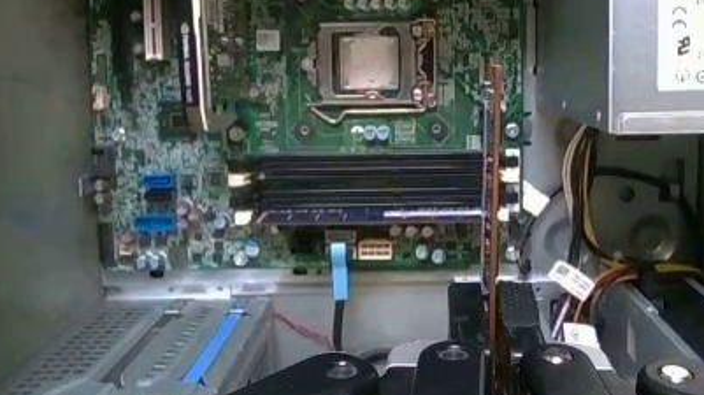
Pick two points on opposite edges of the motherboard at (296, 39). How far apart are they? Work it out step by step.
True span ≈ 24.4 cm
Endpoints: (89, 40), (521, 38)
Apparent span = √((521 − 89)² + (40 − 38)²) = 432 px
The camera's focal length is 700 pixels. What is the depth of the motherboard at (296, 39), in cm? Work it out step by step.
Distance from the camera = focal length × true span ÷ apparent span = 700 × 24.4 ÷ 432 = 39.5 cm
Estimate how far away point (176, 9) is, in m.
0.386
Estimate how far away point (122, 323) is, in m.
0.369
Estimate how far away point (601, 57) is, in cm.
26.5
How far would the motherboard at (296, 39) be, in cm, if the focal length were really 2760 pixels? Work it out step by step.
Distance from the camera = focal length × true span ÷ apparent span = 2760 × 24.4 ÷ 432 = 155.9 cm
